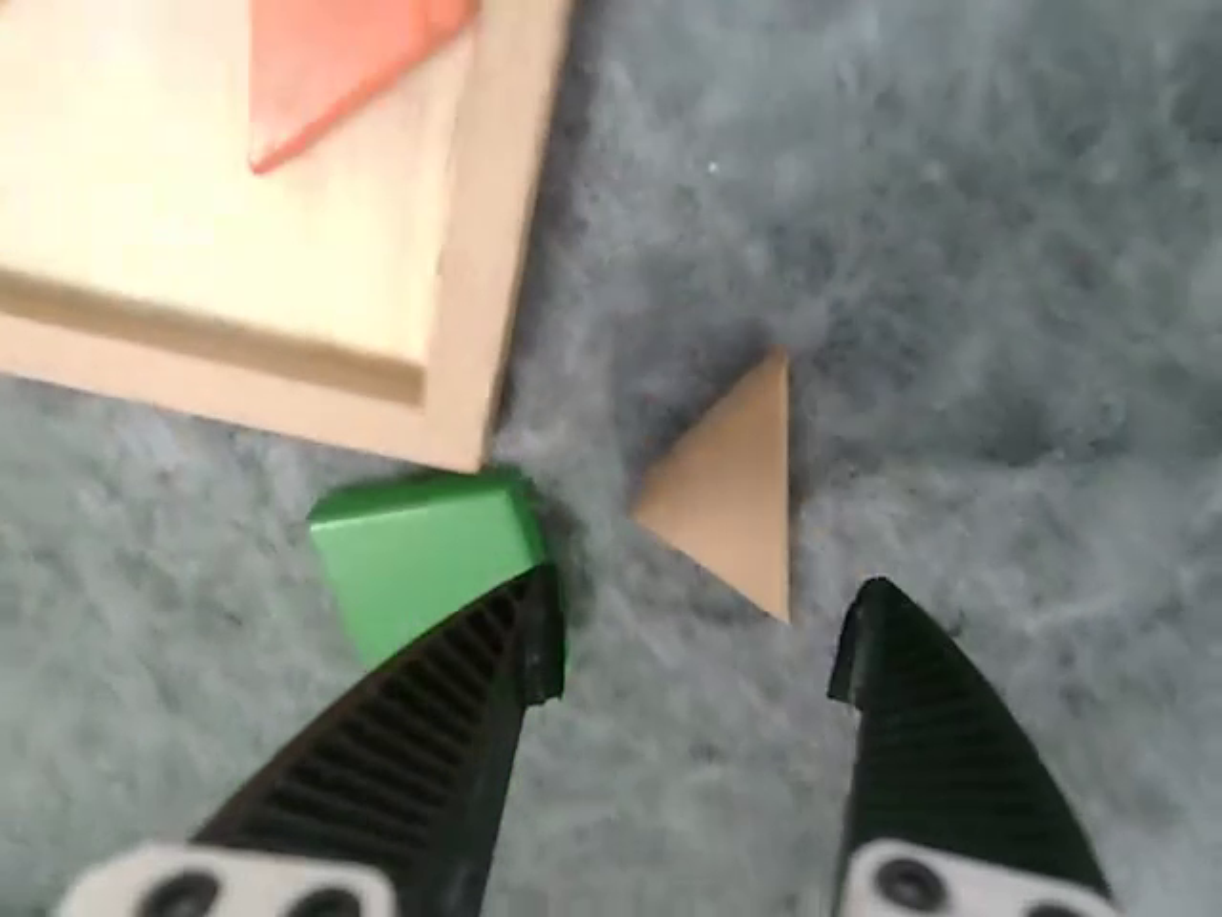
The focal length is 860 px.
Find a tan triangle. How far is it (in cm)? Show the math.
Pixel: (730, 490)
Edges: (644, 485), (787, 485)
Size in pixels = 787 - 644 = 143 px
True size ≈ 2.2 cm
Distance = focal length · true size / size in pixels = 860 · 2.2 / 143 = 13.2 cm
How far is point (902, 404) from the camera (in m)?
0.131
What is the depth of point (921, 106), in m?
0.110
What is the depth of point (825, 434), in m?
0.134
